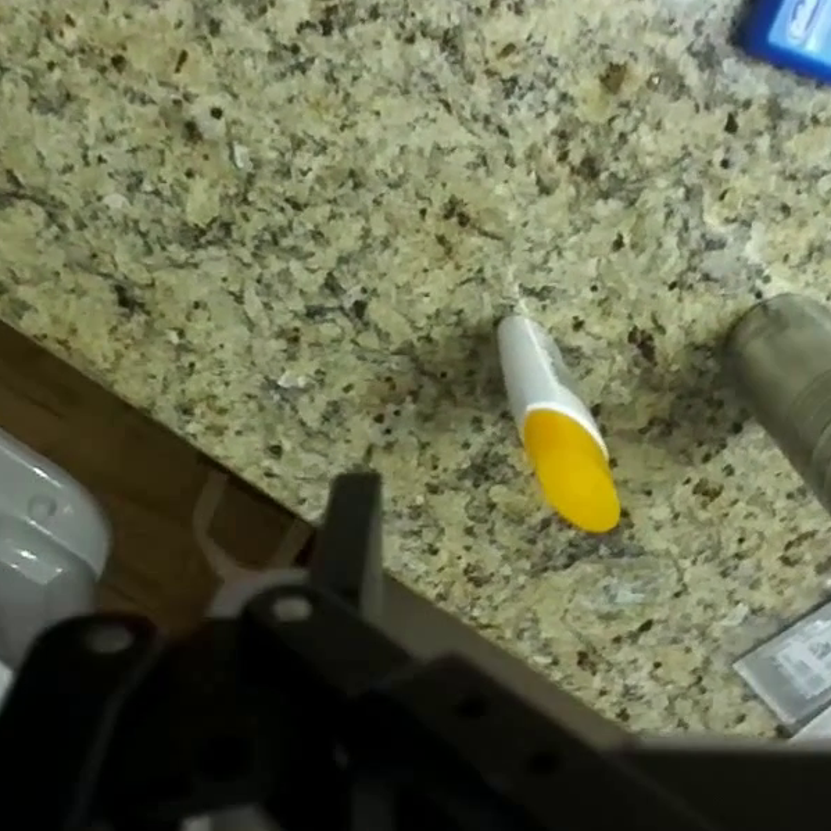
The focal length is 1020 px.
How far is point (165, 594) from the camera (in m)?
1.535
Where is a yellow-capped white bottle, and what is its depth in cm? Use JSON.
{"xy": [563, 440], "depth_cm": 32.5}
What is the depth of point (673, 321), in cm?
42.5
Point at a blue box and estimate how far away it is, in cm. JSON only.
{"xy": [828, 7], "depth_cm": 36.3}
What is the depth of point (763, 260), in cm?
41.8
